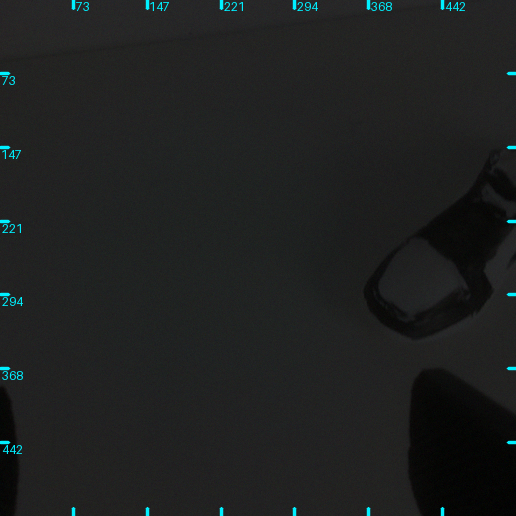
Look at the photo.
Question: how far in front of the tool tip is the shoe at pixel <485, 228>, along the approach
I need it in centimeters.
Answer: 23.0

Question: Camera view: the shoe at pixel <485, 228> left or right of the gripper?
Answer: right

